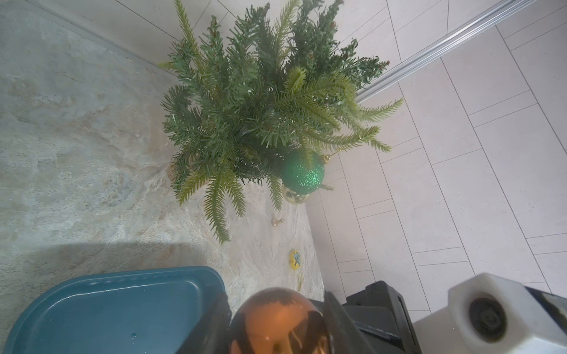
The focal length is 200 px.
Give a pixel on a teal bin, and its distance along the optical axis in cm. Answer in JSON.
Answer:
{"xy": [91, 307], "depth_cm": 26.9}

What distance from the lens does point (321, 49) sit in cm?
18.3

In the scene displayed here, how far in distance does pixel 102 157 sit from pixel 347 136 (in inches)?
15.08

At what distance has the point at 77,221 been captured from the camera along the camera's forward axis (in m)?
0.28

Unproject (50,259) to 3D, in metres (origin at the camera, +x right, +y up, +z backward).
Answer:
(-0.291, -0.089, -0.254)

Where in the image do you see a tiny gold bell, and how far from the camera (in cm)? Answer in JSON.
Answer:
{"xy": [278, 221], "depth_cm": 62.6}

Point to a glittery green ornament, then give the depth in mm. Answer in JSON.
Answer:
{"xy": [302, 173], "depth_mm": 240}

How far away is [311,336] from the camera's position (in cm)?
6.9

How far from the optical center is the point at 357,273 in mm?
732

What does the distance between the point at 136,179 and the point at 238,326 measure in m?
0.38

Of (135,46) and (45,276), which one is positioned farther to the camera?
(135,46)

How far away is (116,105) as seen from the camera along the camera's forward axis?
0.37 m

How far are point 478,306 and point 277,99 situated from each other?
255 mm

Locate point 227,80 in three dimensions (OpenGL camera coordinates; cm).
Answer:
(-5.4, 11.0, -22.4)

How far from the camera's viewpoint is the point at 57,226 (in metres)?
0.27

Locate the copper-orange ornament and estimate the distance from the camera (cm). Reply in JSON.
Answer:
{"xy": [275, 322], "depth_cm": 7.0}

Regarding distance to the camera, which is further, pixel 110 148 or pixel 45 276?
pixel 110 148

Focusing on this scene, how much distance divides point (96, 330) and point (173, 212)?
188mm

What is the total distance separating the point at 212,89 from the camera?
9.75 inches

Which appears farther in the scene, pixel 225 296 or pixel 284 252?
pixel 284 252

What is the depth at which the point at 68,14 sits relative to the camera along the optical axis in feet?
1.15

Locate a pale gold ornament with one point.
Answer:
(294, 196)

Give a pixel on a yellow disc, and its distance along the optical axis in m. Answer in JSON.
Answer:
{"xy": [296, 259], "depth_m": 0.644}
